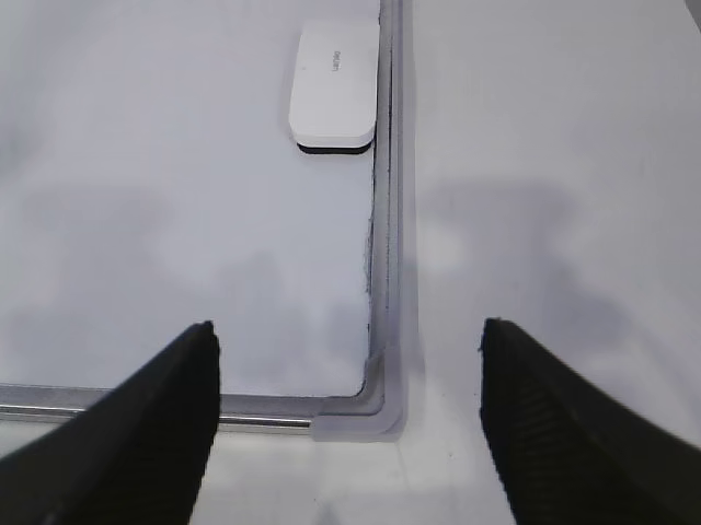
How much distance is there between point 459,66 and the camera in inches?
17.59

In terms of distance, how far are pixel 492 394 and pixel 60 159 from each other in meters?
0.38

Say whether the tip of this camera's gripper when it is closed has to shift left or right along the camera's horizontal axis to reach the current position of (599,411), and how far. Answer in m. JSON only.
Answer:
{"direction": "right", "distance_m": 0.039}

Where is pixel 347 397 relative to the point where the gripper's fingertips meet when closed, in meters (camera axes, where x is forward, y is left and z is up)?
(0.166, 0.002, -0.057)

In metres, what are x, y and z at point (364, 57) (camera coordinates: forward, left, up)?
(0.434, -0.009, 0.149)

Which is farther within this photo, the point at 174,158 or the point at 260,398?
the point at 174,158

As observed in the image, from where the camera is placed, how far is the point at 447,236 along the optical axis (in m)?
0.36

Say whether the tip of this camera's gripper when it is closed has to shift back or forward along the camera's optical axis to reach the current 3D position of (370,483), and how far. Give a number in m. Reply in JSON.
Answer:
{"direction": "forward", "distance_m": 0.155}

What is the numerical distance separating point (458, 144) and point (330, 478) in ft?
0.81

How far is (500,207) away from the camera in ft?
1.21

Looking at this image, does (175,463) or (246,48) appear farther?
(246,48)

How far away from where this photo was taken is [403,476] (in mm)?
278

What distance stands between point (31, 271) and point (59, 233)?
0.101 feet

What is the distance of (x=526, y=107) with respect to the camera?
0.42m

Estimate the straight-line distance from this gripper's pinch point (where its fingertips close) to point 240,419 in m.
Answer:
0.18

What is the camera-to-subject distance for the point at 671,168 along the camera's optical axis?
15.12 inches

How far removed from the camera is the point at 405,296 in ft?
1.09

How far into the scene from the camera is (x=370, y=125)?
38.8cm

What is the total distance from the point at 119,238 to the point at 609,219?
326 millimetres

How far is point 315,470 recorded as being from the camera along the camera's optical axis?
0.919 ft

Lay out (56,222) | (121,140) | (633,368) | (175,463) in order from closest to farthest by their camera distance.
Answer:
(175,463), (633,368), (56,222), (121,140)

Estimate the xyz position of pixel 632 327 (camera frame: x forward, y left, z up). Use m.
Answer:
(0.320, -0.165, -0.050)

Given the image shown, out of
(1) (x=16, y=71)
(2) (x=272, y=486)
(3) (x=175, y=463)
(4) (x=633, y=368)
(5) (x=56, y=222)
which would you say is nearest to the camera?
(3) (x=175, y=463)

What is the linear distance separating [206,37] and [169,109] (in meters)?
0.09

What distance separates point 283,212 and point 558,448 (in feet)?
0.98

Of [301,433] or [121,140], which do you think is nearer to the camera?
[301,433]

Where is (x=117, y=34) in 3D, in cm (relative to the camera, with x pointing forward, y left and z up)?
(47.3, 20.6, 18.2)
